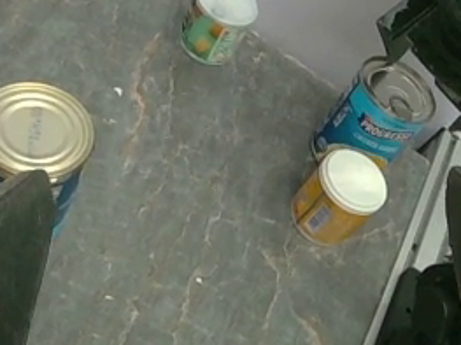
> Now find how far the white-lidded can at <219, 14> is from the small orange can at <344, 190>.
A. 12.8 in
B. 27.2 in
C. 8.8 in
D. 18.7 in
C
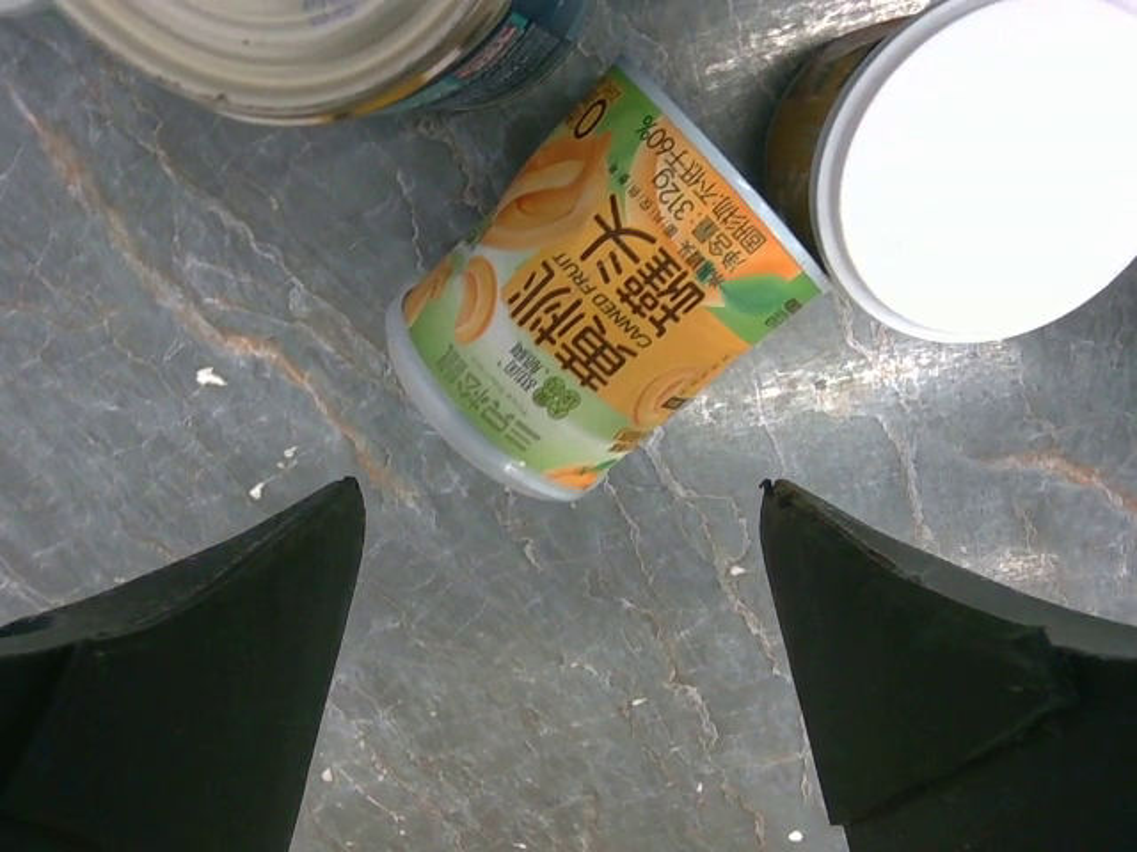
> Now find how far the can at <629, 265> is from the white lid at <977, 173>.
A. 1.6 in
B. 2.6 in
B
